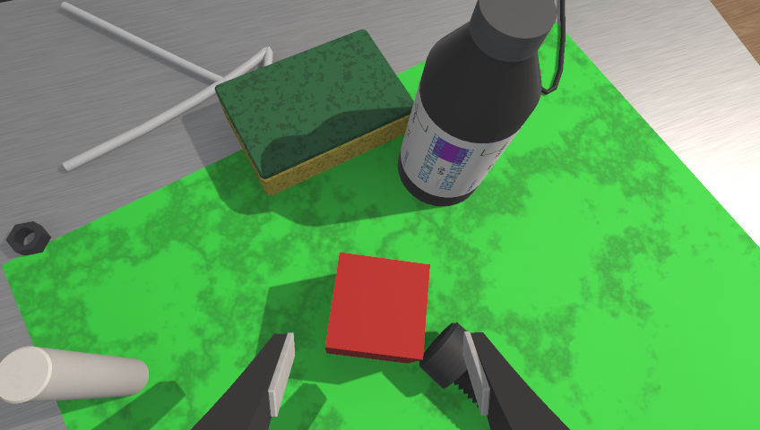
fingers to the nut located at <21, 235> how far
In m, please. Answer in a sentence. That's about 0.215m.
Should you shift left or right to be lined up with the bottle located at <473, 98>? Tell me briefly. Right, I think.
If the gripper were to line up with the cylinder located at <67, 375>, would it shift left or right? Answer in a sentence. It's left for the cylinder located at <67, 375>.
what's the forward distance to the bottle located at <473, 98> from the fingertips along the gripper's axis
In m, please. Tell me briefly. Close to 0.037m.
